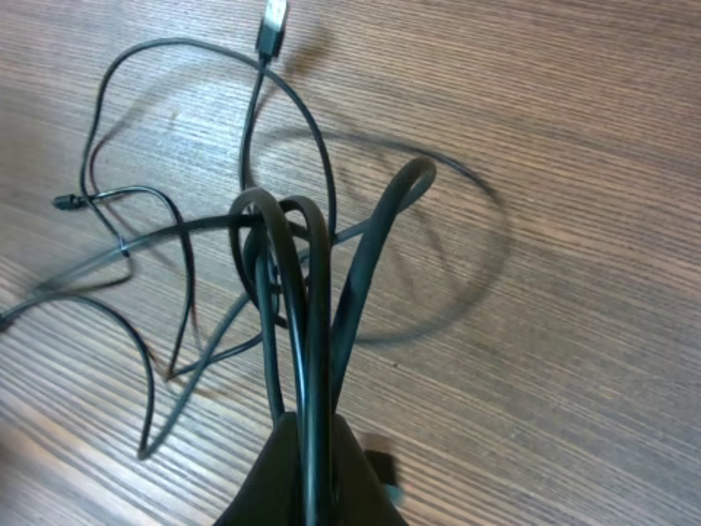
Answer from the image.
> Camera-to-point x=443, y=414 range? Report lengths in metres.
0.254 m
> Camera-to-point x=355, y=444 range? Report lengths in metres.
0.077 m
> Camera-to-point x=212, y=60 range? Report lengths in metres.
0.279 m
